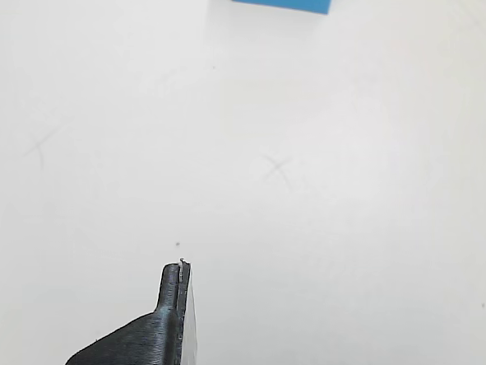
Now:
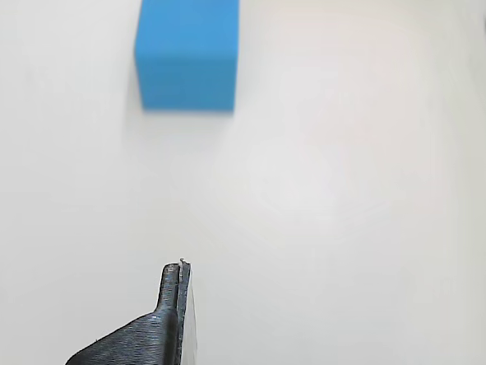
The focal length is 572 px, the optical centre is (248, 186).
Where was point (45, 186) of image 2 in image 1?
[110, 62]
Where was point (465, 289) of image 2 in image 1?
out of view
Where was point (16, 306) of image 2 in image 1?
[59, 185]
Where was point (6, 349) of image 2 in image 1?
[39, 232]
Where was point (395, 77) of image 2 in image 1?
[477, 7]
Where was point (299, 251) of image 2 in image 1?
[383, 153]
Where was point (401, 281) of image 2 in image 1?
[484, 200]
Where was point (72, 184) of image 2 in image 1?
[141, 61]
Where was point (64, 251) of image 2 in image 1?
[124, 128]
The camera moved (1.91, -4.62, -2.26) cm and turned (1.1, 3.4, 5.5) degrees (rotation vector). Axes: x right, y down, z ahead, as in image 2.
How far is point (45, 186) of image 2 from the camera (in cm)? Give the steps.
Same point in image 1: (110, 62)
Lens distortion: too large to triangulate
Depth ≈ 27.3 cm
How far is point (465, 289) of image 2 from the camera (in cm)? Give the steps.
Same point in image 1: out of view, so can't triangulate
Depth ≈ 27.1 cm
